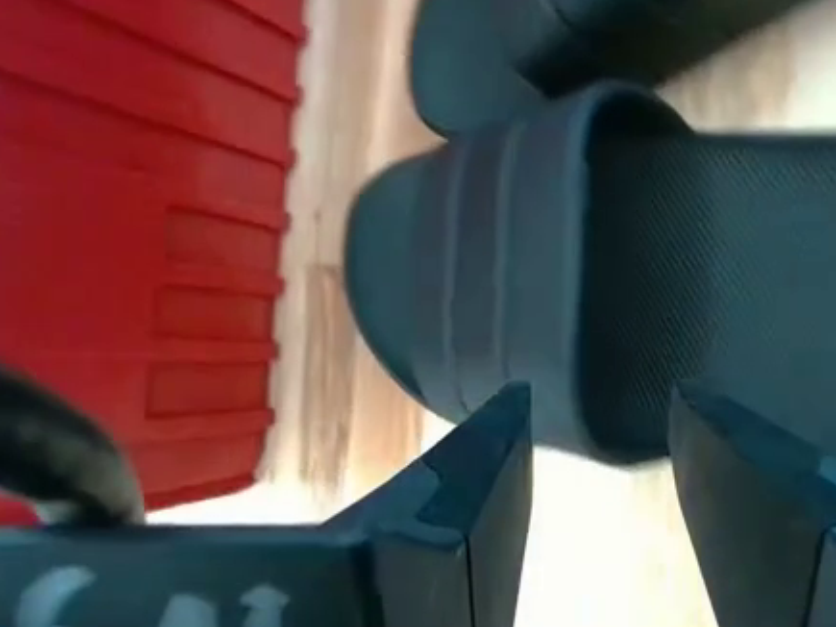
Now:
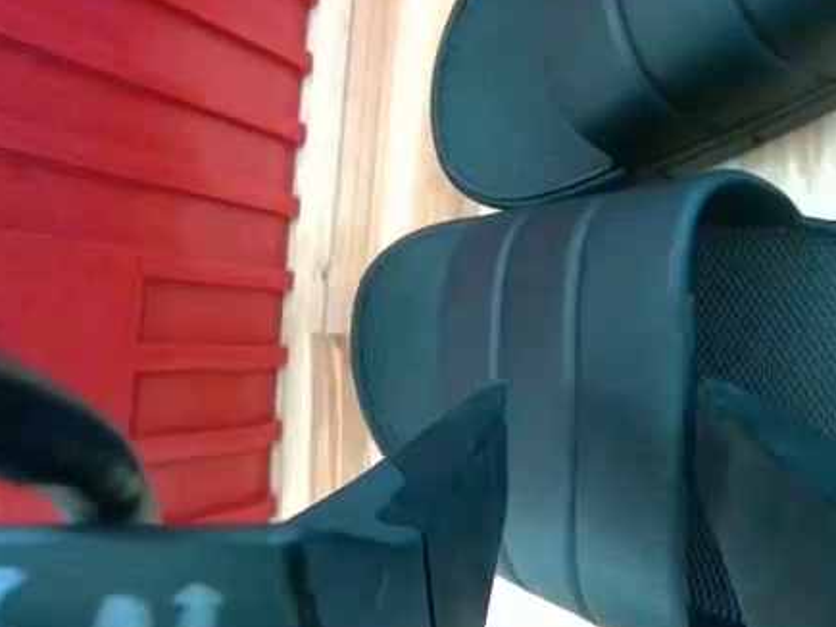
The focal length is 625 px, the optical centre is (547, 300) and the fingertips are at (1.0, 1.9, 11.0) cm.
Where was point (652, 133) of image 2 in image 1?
[572, 69]
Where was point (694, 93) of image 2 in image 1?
[600, 32]
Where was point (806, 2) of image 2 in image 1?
out of view
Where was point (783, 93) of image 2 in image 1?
[667, 36]
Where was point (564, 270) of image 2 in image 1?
[497, 185]
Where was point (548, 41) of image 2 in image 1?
[492, 0]
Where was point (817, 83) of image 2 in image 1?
[692, 28]
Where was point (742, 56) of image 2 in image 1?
[631, 3]
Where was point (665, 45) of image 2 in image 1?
out of view
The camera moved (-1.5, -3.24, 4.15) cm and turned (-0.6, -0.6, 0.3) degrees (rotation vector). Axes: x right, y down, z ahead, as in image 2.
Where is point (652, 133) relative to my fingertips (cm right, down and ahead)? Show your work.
In image 1: (572, 69)
Lens distortion: small
Corrected for the turn = (572, 69) rotated by (0.6, 0.6, -0.3) degrees = (577, 61)
Shift in x = 577 - 652 = -75 px
Pixels from centre = 577 - 547 = 30 px
Depth = (focal length * move right - pixels from centre * move ahead) / shift = (625 * (-1.5) - 30 * 4.15) / (-75) = (-937.5 - 124.5) / (-75) = -1062 / (-75) = 14.2 cm
Right of the camera = (x - centre x) * depth / focal length = (652 - 547) * 14.2 / 625 = 2.4 cm
Down from the camera = (y - centre y) * depth / focal length = (133 - 300) * 14.2 / 625 = -3.8 cm
From the fingertips = (right, down, depth) - fingertips = (2.4, -3.8, 14.2) - (1.0, 1.9, 11.0) = (1.4, -5.7, 3.2) cm
Is that point where the fingertips would close? no
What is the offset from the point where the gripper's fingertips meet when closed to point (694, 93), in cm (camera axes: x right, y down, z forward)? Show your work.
In image 1: (600, 32)
Lens distortion: small
Corrected for the turn = (600, 32) rotated by (0.6, 0.6, -0.3) degrees = (605, 24)
Shift in x = 605 - 694 = -89 px
Pixels from centre = 605 - 547 = 58 px
Depth = (focal length * move right - pixels from centre * move ahead) / shift = (625 * (-1.5) - 58 * 4.15) / (-89) = (-937.5 - 240.7) / (-89) = -1178.2 / (-89) = 13.2 cm
Right of the camera = (x - centre x) * depth / focal length = (694 - 547) * 13.2 / 625 = 3.1 cm
Down from the camera = (y - centre y) * depth / focal length = (93 - 300) * 13.2 / 625 = -4.4 cm
From the fingertips = (right, down, depth) - fingertips = (3.1, -4.4, 13.2) - (1.0, 1.9, 11.0) = (2.1, -6.3, 2.2) cm
Is that point where the fingertips would close? no
